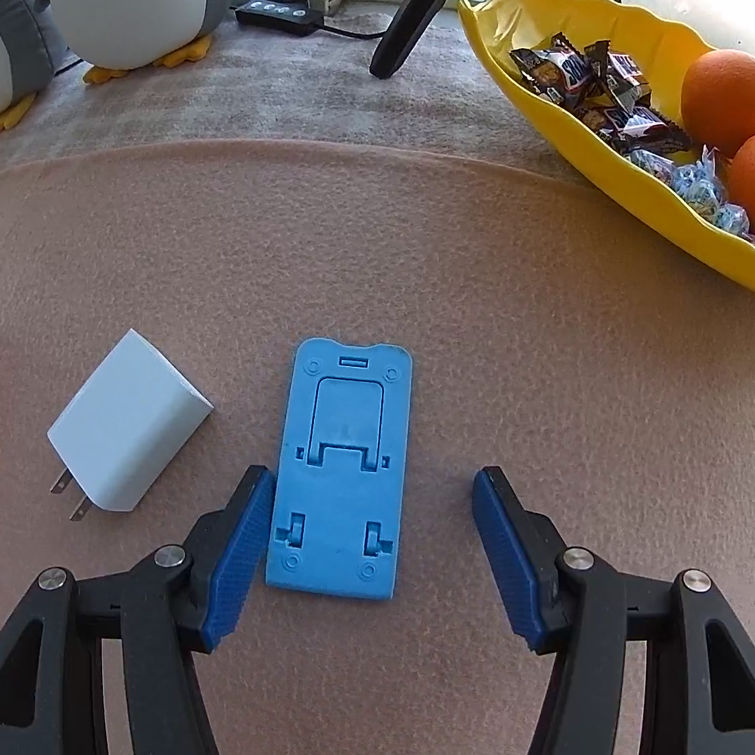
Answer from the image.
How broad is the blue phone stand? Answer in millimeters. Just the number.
36
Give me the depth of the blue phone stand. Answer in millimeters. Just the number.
118
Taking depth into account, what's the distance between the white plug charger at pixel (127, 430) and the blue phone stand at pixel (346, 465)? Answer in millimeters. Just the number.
64
